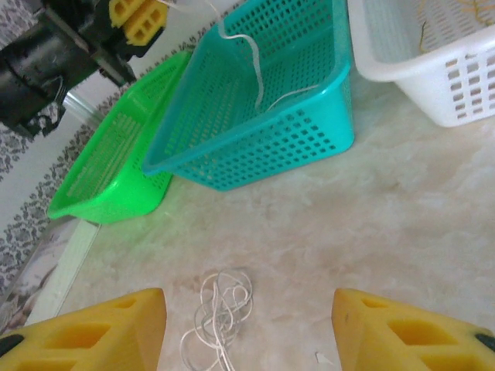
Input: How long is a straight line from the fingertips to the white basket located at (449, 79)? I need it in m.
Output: 0.199
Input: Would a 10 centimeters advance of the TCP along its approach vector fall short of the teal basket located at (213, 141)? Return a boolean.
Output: True
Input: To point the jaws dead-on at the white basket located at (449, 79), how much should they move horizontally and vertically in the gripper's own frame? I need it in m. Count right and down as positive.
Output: [0.133, -0.051]
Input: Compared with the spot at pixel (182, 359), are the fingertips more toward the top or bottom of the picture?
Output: Top
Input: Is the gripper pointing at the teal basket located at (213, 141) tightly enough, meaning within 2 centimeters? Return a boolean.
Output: False
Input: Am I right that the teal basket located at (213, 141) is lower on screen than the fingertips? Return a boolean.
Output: False
